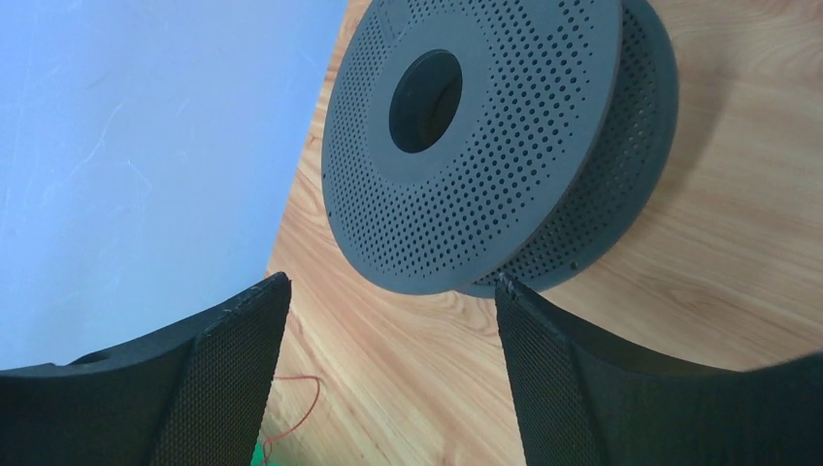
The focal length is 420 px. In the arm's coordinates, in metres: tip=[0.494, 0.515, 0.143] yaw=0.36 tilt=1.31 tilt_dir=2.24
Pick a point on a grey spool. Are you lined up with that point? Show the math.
Grey spool: at (590, 220)
Going straight down, the gripper lands at: (549, 309)
Offset right in the image ≈ 0.031 m
Offset up in the image ≈ 0.039 m
Image right, in the arm's axes = (cos(yaw), sin(yaw)) = (cos(0.36), sin(0.36)) = (0.936, 0.352)
Image up, in the arm's axes = (-sin(yaw), cos(yaw)) = (-0.352, 0.936)
Move = offset right × image right + offset up × image up = 0.031 × (0.936, 0.352) + 0.039 × (-0.352, 0.936) = (0.015, 0.047) m
Goal = tip + move = (0.494, 0.515) + (0.015, 0.047) = (0.509, 0.562) m
Length of the move = √(0.015² + 0.047²) = 0.049 m
Lined up (within 0.02 m)? 0.049 ≥ 0.02, so no
